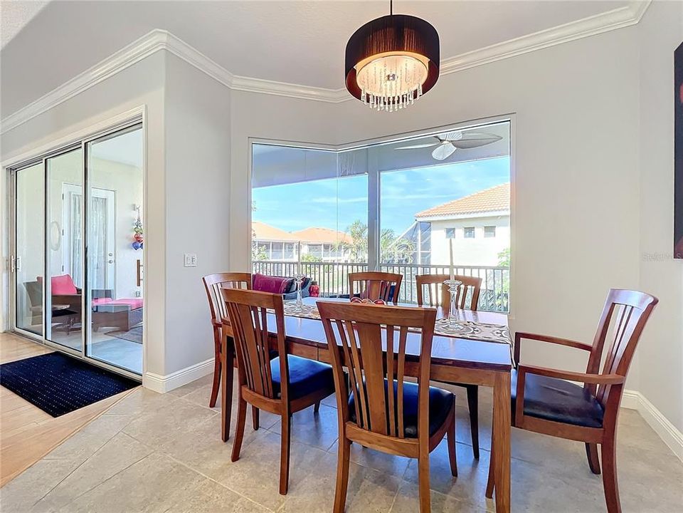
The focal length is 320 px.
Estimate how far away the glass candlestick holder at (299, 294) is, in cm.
246.1
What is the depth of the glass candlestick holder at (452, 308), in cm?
197.4
